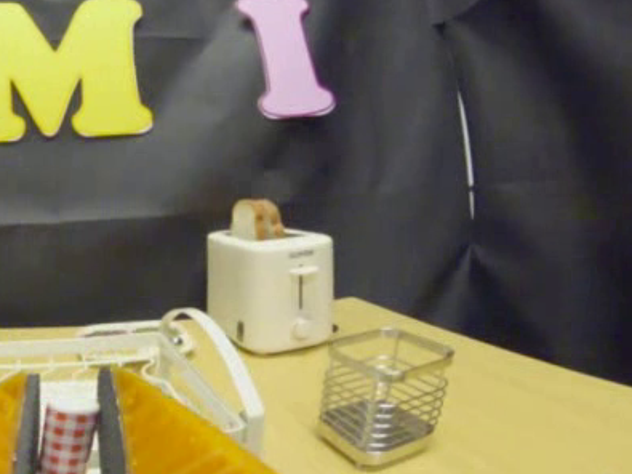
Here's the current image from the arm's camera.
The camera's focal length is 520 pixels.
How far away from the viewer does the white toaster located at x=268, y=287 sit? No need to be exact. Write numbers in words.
Sixty-five centimetres.

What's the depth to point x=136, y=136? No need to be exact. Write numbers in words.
Eighty-six centimetres.

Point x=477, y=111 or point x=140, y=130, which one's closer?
Point x=140, y=130.

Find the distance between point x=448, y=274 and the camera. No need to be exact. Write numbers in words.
One hundred sixteen centimetres.

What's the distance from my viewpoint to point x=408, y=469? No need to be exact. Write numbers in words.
Thirty-seven centimetres.

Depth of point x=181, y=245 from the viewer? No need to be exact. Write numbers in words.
Eighty-nine centimetres.

